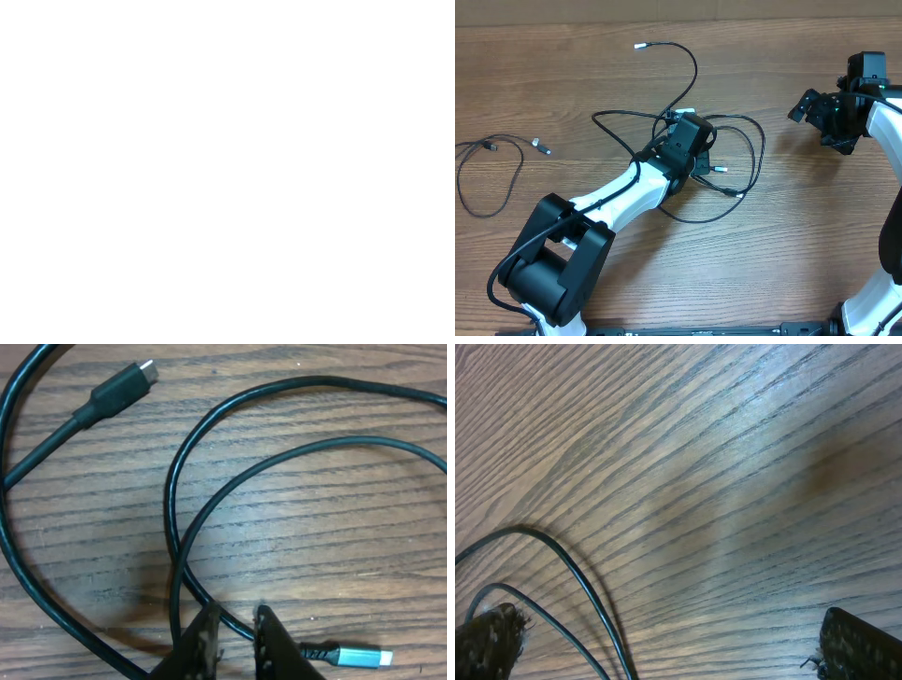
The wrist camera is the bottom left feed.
What's the z-distance of point (374, 571) from the camera? I need it in centimeters. A rough figure will do. Leave out the unit.

15

What's the z-distance of the black plug at pixel (119, 386) from the camera? I need it in centimeters. A rough figure will do. Leave out the unit.

13

What's the z-distance of the teal-silver plug at pixel (358, 656) from the camera? I need it in centimeters. A rough figure will do. Leave out the unit.

13

